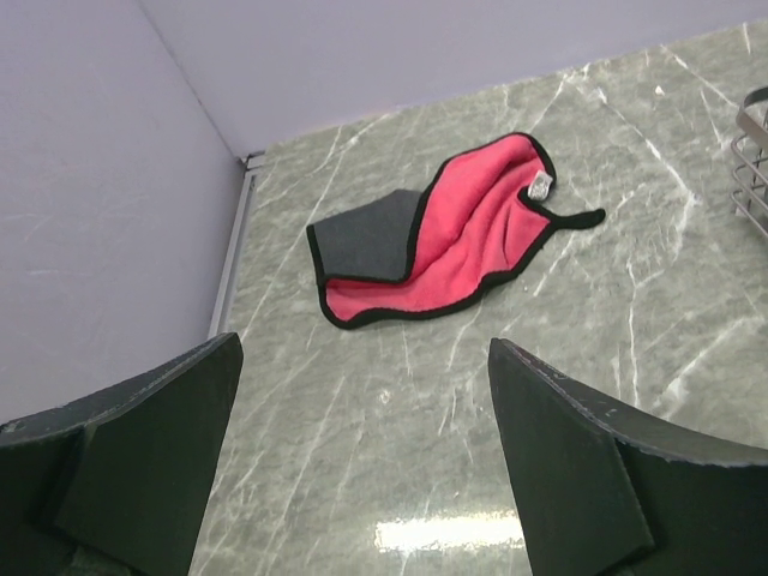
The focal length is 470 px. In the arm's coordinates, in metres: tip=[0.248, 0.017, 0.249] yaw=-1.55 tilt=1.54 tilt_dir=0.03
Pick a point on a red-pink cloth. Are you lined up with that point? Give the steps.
Red-pink cloth: at (444, 240)
Going straight down, the gripper lands at: (461, 515)
Error right in the picture ~ 0.006 m (measured parallel to the ground, though from here the point appears left of the landing spot)
Error up in the picture ~ 0.249 m
Picture right, in the arm's axes = (cos(yaw), sin(yaw)) = (cos(-1.55), sin(-1.55)) = (0.021, -1.000)
Picture up, in the arm's axes = (-sin(yaw), cos(yaw)) = (1.000, 0.021)
Move = error right * picture right + error up * picture up = 0.006 * (0.021, -1.000) + 0.249 * (1.000, 0.021) = (0.249, -0.001) m
Target = tip + move = (0.248, 0.017) + (0.249, -0.001) = (0.497, 0.016) m
Length of the move = sqrt(0.249**2 + (-0.001)**2) = 0.249 m
Lined up (within 0.02 m)? 0.249 >= 0.02, so no
